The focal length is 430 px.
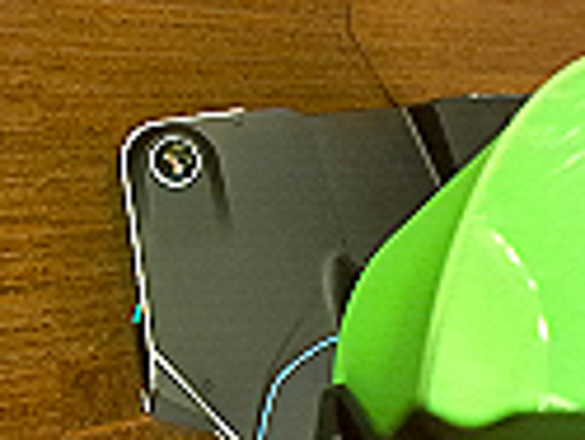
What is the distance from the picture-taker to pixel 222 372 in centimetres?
41.8

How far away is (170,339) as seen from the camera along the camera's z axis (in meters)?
0.418

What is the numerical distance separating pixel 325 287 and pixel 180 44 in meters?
0.468

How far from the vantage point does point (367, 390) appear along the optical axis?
0.120m

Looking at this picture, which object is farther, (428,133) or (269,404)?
(428,133)

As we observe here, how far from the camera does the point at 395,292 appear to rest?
0.415ft

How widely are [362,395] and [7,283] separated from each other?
71.3cm

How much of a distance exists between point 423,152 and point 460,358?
497mm

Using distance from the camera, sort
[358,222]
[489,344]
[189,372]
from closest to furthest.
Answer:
1. [489,344]
2. [189,372]
3. [358,222]

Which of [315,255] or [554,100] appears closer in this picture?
[554,100]

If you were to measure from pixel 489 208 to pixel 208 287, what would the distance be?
32.7cm

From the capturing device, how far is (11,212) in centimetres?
59.0

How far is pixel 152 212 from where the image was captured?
0.451m

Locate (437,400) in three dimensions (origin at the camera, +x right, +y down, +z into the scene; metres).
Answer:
(0.057, 0.071, 0.168)

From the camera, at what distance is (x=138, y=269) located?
0.434 meters

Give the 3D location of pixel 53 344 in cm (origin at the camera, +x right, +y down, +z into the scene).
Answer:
(-37.6, 19.6, 65.7)

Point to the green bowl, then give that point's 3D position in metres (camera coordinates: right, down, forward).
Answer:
(521, 259), at (0.101, 0.018, 0.191)

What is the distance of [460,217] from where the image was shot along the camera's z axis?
0.108 metres
